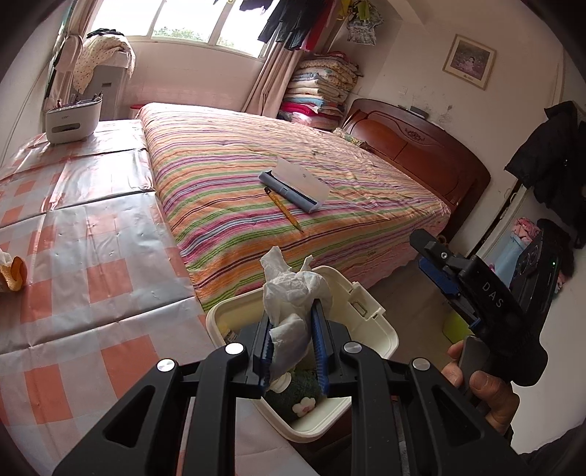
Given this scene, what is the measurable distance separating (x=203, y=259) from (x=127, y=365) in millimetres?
189

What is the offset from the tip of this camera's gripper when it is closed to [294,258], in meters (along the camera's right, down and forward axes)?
(0.003, -0.018, 0.252)

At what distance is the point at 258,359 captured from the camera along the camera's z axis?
73 mm

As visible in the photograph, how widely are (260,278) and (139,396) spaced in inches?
11.63

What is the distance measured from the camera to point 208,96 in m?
2.065

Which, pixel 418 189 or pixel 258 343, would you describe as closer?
pixel 258 343

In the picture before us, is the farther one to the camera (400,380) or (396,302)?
(396,302)

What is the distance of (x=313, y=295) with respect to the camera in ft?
0.374

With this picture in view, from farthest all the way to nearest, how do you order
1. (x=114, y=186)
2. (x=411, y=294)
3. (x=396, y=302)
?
(x=411, y=294) → (x=396, y=302) → (x=114, y=186)

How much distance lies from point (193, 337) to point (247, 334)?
0.138 m

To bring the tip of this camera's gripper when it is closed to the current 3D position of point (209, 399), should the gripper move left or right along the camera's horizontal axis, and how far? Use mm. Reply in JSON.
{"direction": "left", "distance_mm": 23}

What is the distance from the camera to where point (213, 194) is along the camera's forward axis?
391 mm

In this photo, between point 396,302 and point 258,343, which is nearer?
point 258,343

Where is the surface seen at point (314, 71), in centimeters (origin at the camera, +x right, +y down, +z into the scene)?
(25.8, -207.9, 202.8)

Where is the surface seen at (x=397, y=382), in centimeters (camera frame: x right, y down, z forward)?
(3.6, 4.6, 6.2)

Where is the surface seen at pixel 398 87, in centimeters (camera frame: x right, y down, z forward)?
(113.6, -173.1, 175.6)

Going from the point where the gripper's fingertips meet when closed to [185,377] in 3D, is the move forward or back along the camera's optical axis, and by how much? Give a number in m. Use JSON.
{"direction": "back", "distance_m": 0.067}

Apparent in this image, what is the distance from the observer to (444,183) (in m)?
1.607

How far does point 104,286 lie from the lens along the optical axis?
0.184 m

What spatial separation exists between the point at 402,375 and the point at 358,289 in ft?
0.905

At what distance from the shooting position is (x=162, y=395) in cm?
4.8

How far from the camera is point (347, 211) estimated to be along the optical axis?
0.549 meters

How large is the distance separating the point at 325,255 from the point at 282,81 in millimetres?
2667

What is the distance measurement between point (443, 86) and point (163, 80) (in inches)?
113.68

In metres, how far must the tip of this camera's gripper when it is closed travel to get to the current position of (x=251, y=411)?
0.117

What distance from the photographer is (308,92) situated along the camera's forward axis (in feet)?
6.961

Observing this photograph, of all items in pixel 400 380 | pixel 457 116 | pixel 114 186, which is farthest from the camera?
pixel 457 116
